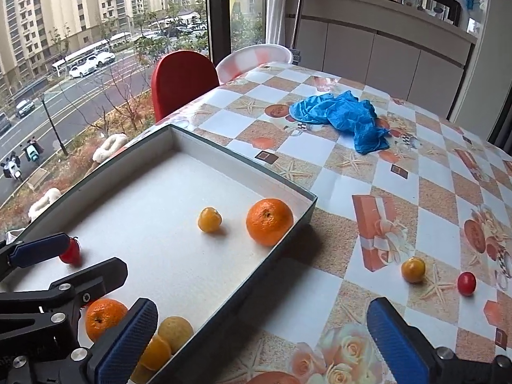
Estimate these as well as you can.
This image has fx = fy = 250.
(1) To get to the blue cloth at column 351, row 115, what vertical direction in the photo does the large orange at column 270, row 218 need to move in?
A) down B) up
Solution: B) up
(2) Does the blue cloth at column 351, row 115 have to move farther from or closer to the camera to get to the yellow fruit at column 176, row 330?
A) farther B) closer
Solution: B) closer
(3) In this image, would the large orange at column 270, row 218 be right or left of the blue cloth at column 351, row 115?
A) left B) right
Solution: A) left
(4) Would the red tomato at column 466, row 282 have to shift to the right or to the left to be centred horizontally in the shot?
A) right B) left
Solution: B) left
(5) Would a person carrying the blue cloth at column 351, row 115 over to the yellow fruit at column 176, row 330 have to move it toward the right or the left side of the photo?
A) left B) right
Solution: A) left
